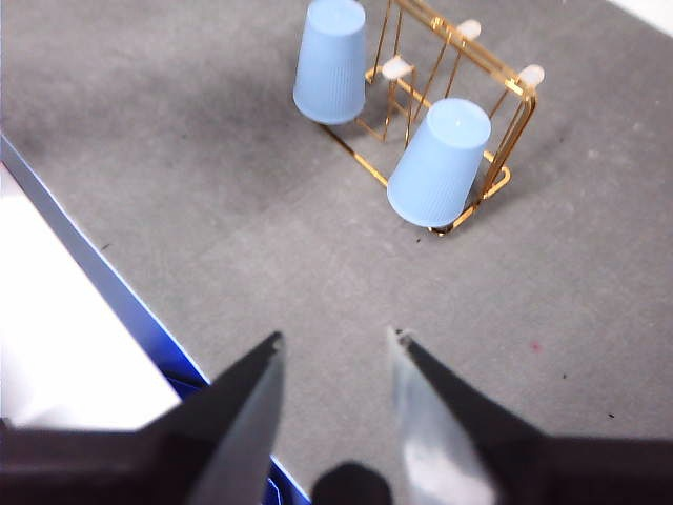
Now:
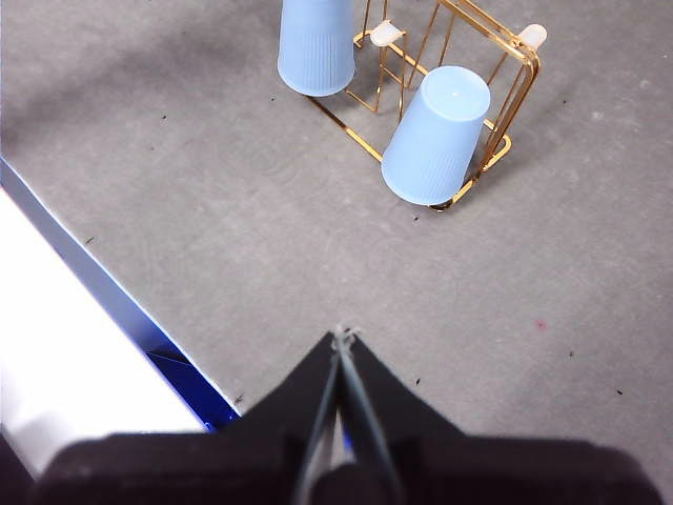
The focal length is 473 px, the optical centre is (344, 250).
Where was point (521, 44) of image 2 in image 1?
[520, 81]
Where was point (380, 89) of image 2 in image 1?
[388, 121]
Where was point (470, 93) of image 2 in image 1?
[472, 123]
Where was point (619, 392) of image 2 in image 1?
[611, 416]
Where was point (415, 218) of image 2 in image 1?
[417, 240]
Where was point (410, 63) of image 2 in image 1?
[417, 99]
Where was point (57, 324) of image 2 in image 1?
[69, 324]
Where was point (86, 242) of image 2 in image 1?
[102, 248]
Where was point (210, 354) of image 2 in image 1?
[215, 359]
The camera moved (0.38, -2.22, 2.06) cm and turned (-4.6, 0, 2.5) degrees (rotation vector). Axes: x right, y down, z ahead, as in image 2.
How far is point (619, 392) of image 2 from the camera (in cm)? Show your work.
Match in image 1: (611, 416)
Lens distortion: small
Corrected for the turn = (611, 416) rotated by (4.6, 0, -2.5) degrees = (611, 363)
Disparity in y = 363 - 392 = -29 px
Pixels from centre = 363 - 250 = 113 px
Depth = (focal length · move down - pixels from centre · move ahead) / disparity = (473 · (-2.22) - 113 · 2.06) / (-29) = (-1050.06 - 232.78) / (-29) = -1282.84 / (-29) = 44.2 cm
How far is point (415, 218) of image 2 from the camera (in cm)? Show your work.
Match in image 1: (417, 240)
Lens distortion: small
Corrected for the turn = (417, 240) rotated by (4.6, 0, -2.5) degrees = (416, 199)
Disparity in y = 199 - 218 = -19 px
Pixels from centre = 199 - 250 = -51 px
Depth = (focal length · move down - pixels from centre · move ahead) / disparity = (473 · (-2.22) - (-51) · 2.06) / (-19) = (-1050.06 - (-105.06)) / (-19) = -945 / (-19) = 49.7 cm
